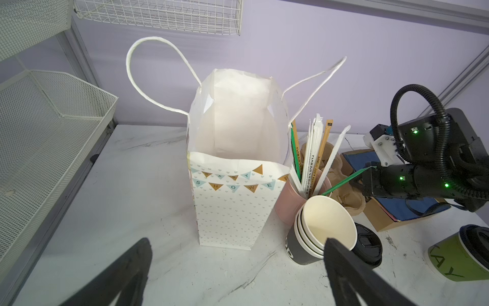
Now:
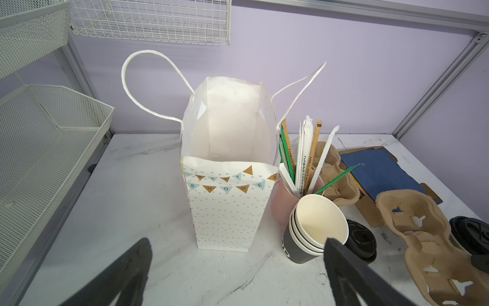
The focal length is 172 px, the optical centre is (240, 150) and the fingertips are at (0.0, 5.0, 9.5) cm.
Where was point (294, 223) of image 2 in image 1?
[300, 224]
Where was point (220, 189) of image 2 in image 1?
[227, 187]
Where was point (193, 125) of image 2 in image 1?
[199, 119]
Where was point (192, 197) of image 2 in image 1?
[197, 194]
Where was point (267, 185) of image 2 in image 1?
[277, 186]
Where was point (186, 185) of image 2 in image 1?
[192, 182]
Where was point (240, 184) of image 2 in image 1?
[248, 183]
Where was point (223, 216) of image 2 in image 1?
[227, 215]
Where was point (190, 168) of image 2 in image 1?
[196, 164]
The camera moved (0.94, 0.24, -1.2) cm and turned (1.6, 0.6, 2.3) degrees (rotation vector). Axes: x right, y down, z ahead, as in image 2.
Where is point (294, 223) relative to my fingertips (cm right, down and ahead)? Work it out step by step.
In image 1: (300, 224)
Lens distortion: small
Without the rotation = (300, 224) rotated by (-1.6, -0.6, -2.3) degrees = (302, 227)
Disparity in x = 302 - 294 = 8 px, too small to triangulate
Depth by eye ~ 30.3 cm
Right of the camera ~ 9.5 cm
Down from the camera ~ 11.9 cm
From the fingertips = (right, down, depth) - fingertips = (9.5, 11.9, 30.3) - (0.0, 5.0, 9.5) = (9.5, 6.9, 20.8) cm
Between the fingers? no
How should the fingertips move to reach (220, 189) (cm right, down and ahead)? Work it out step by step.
In image 1: (227, 187)
Lens distortion: small
Without the rotation = (227, 187) rotated by (-1.6, -0.6, -2.3) degrees = (227, 193)
Disparity in x = 227 - 220 = 7 px, too small to triangulate
Depth by eye ~ 22.3 cm
Right of the camera ~ -2.6 cm
Down from the camera ~ 4.7 cm
From the fingertips = (right, down, depth) - fingertips = (-2.6, 4.7, 22.3) - (0.0, 5.0, 9.5) = (-2.6, -0.3, 12.8) cm
Between the fingers? no
